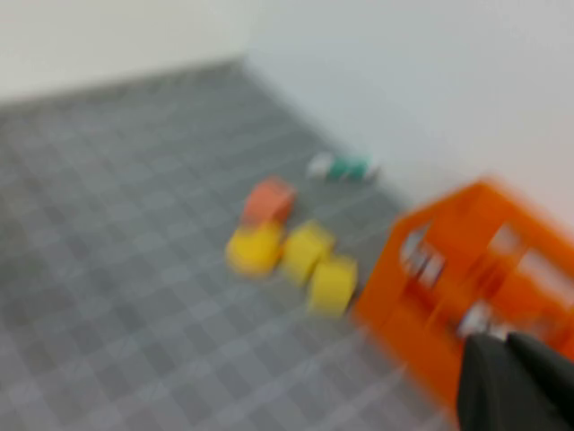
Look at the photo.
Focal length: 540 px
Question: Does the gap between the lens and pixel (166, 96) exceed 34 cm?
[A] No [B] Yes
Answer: [B]

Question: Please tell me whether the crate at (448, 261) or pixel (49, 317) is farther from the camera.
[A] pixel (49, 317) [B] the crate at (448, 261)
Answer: [B]

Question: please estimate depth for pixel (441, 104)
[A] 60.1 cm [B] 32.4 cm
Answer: [A]

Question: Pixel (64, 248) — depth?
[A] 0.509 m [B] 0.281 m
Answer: [A]

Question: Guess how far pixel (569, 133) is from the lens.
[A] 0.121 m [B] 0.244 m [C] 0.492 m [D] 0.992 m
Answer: [C]

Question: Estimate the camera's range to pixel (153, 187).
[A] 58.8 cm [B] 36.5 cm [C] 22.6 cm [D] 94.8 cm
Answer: [A]

